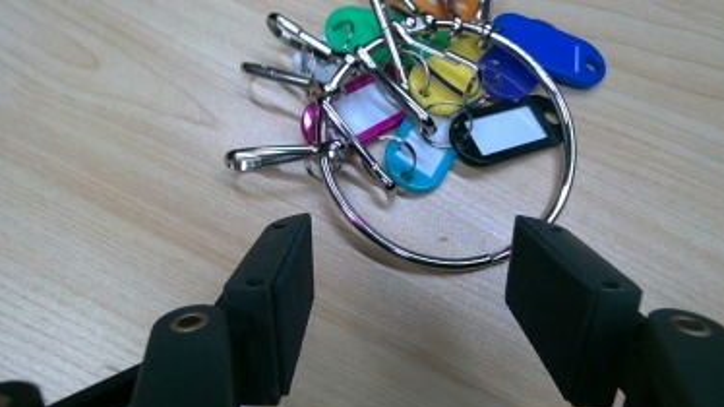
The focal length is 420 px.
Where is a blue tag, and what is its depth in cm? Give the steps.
Pixel: (421, 179)
Opposite edges: (385, 158), (455, 153)
Size in pixels = √((455 − 385)² + (158 − 153)²) = 70 px
True size ≈ 2.4 cm
Distance from the camera = focal length × true size ÷ size in pixels = 420 × 2.4 ÷ 70 = 14.4 cm
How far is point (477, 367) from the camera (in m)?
0.12
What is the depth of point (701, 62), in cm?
16.9
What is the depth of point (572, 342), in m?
0.07
